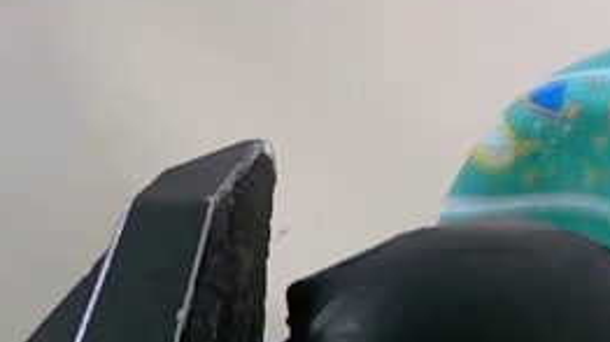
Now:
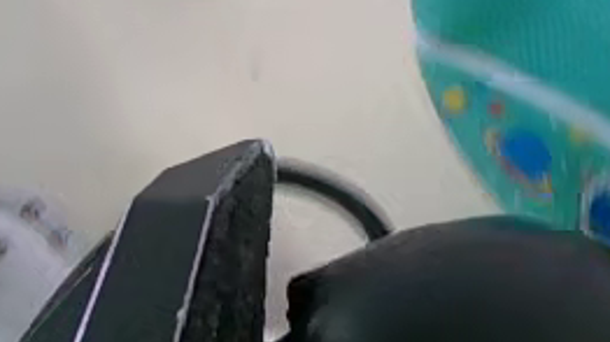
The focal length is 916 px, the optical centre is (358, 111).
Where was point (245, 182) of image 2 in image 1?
on the gripper
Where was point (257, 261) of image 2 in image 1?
on the gripper
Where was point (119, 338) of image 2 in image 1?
on the gripper
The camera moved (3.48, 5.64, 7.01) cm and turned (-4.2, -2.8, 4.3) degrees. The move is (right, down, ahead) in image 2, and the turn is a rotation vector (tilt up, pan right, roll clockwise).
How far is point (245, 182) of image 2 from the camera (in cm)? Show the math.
Same point in image 1: it moves with the camera, so can't triangulate
Depth by eye ~ 8.7 cm
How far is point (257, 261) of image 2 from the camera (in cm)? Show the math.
Same point in image 1: it moves with the camera, so can't triangulate
Depth by eye ~ 8.9 cm
